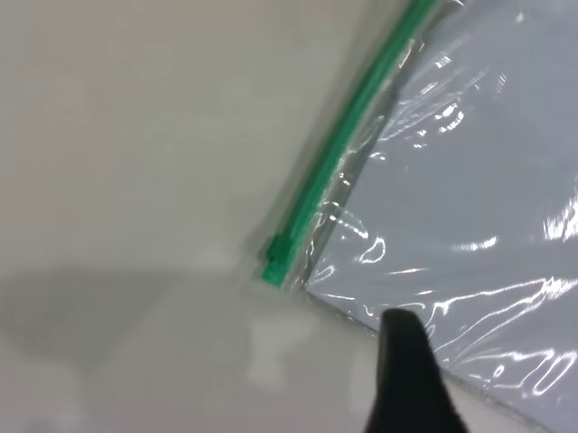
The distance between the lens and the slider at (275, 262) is 0.231 m.
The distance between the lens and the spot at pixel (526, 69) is 0.273 m.
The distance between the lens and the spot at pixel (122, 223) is 0.219 m.
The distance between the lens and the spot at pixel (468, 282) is 0.255 m.
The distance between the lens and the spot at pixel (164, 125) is 0.227 m.
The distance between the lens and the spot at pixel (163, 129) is 0.227 m.
